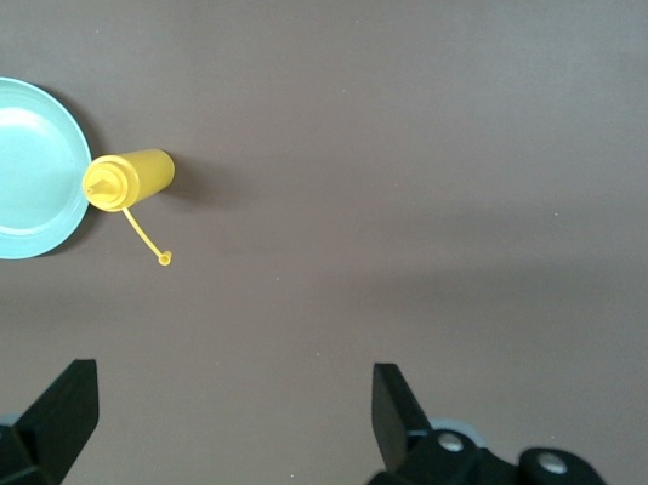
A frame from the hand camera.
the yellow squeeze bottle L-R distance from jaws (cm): left 10.9
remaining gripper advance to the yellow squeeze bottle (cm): 22.7
